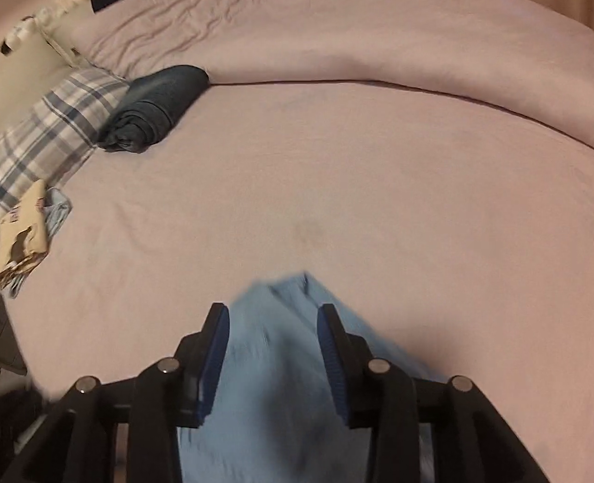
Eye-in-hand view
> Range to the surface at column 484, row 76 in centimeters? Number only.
26.6
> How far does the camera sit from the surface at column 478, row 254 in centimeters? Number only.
21.7
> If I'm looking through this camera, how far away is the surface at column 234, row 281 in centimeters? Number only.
26.6
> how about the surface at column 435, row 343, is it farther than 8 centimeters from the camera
yes
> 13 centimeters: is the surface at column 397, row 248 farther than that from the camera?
yes
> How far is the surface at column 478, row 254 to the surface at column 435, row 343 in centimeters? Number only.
9.0
